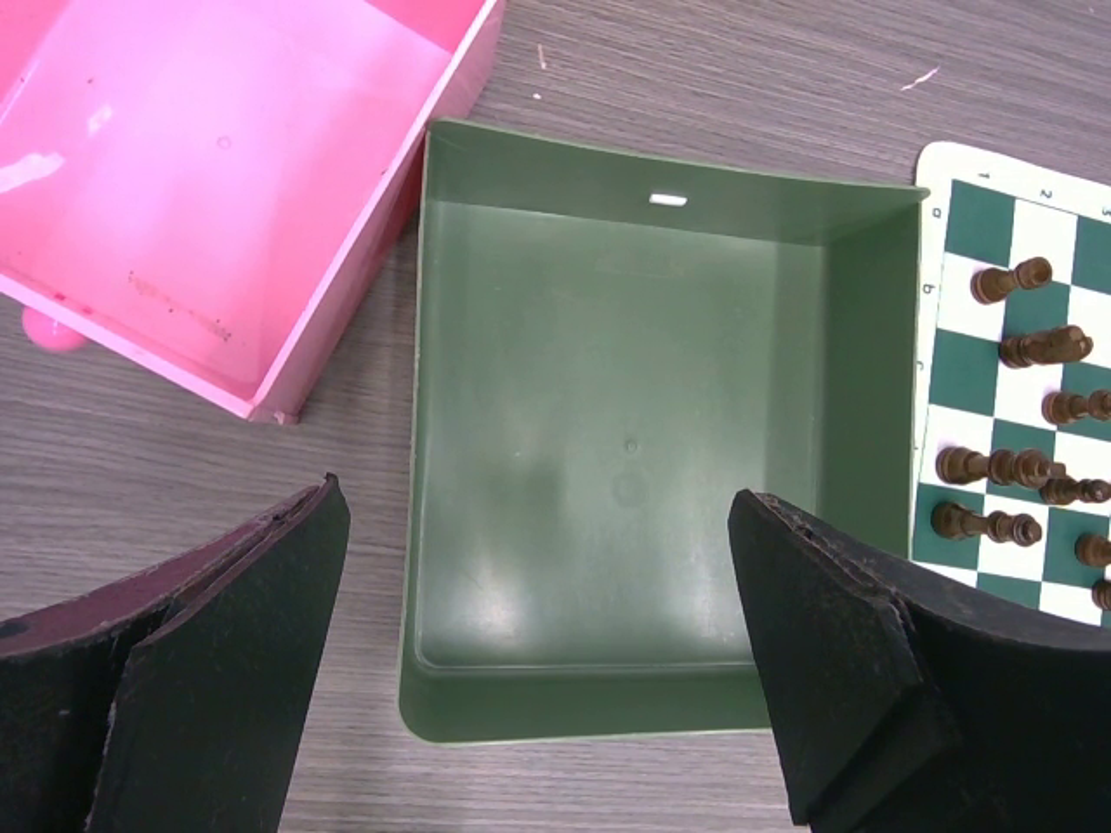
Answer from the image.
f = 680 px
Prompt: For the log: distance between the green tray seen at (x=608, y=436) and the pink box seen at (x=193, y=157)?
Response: 7.6 in

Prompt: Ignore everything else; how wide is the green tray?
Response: 7.3 in

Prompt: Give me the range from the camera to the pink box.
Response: 10.1 in

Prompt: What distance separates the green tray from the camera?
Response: 11.1 in

